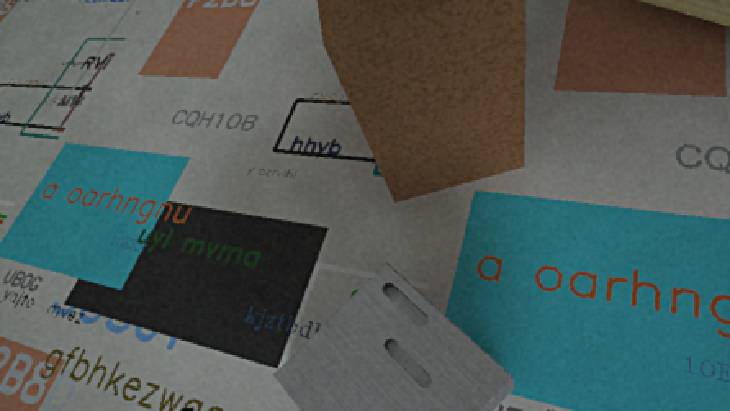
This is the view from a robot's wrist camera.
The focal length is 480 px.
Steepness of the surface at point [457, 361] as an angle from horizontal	0°
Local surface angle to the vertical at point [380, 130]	0°
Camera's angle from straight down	34°
